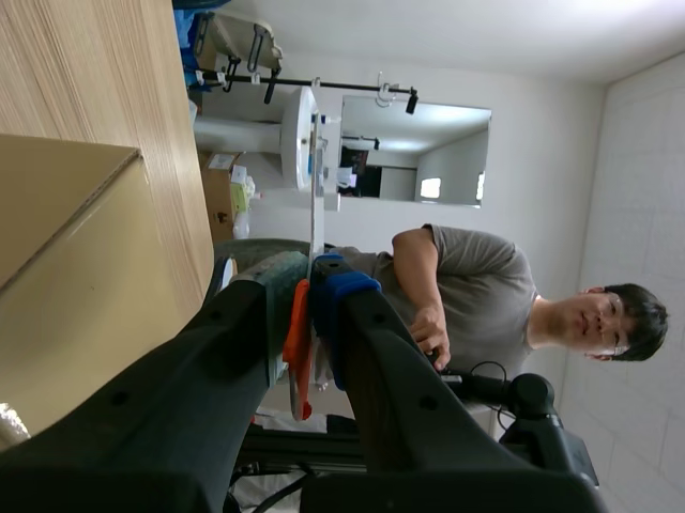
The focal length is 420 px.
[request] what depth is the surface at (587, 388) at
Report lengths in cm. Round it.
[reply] about 236 centimetres
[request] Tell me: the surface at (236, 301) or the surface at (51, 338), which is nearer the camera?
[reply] the surface at (236, 301)
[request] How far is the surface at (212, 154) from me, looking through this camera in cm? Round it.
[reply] about 225 centimetres
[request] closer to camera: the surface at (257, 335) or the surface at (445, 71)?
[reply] the surface at (257, 335)
